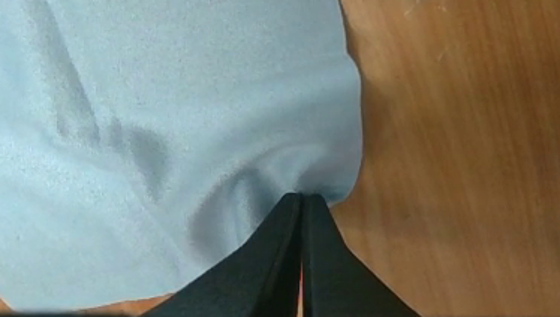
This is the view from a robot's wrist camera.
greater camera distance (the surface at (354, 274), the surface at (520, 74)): the surface at (520, 74)
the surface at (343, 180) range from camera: 144 mm
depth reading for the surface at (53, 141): 167 mm
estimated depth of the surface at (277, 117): 142 mm
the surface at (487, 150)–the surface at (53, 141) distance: 106 mm
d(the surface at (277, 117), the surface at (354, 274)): 54 mm
